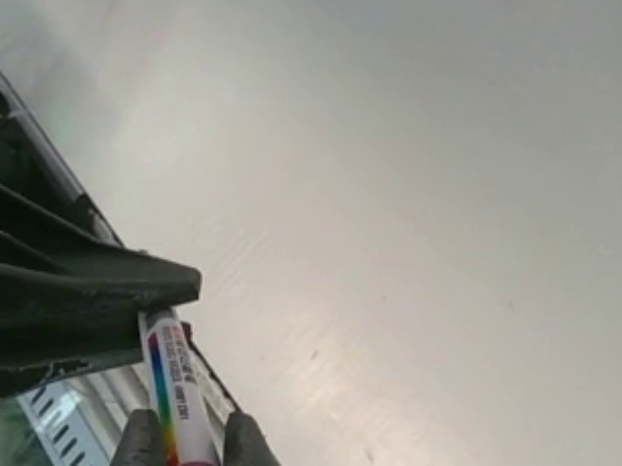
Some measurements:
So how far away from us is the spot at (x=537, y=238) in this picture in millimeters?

369 mm

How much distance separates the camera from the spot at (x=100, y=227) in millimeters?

494 mm

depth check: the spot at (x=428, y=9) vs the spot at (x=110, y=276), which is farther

The spot at (x=428, y=9)

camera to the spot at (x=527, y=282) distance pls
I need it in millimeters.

368 mm

